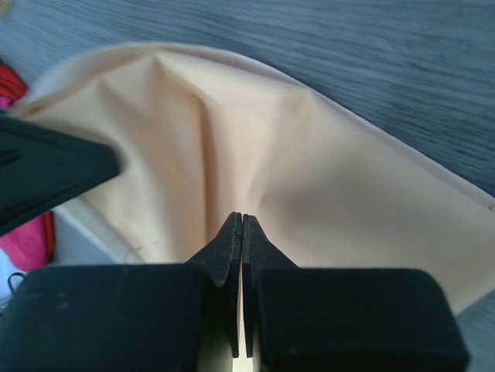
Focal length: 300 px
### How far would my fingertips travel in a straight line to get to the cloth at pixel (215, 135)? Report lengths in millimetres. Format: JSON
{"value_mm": 51}

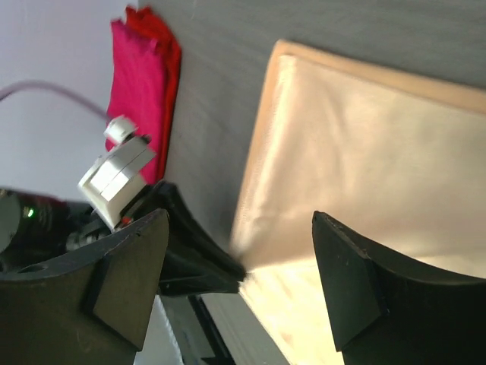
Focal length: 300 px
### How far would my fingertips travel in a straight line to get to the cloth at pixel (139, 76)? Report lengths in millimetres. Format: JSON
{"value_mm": 375}

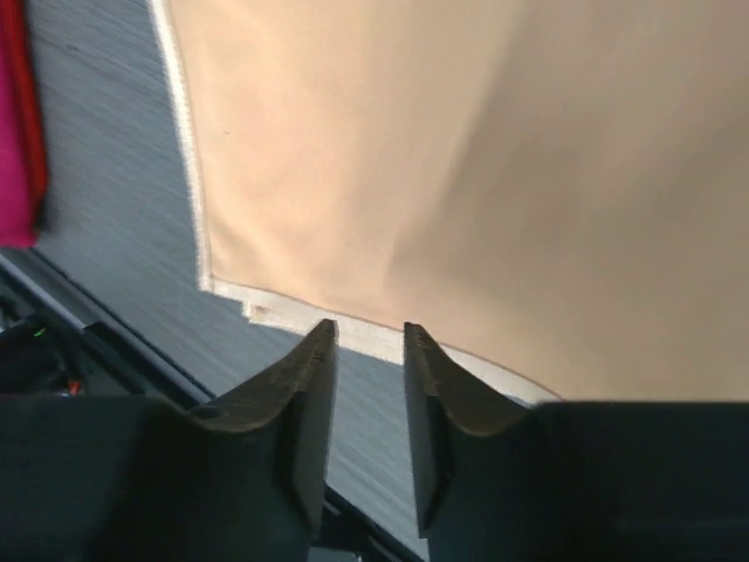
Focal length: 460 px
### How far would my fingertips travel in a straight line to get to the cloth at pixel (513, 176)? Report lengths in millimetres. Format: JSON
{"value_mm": 69}

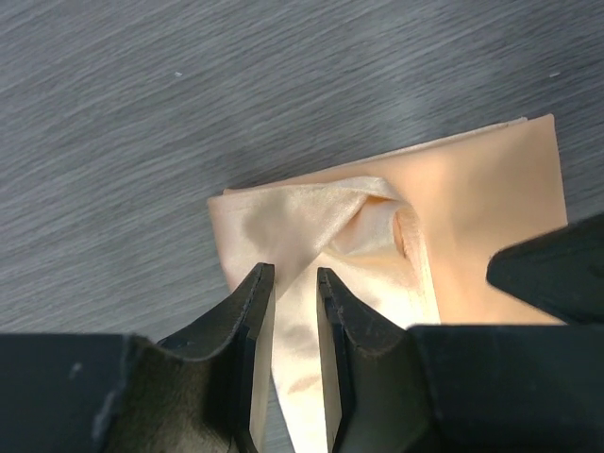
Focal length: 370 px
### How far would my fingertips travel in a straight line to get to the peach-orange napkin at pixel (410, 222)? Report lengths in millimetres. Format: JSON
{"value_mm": 61}

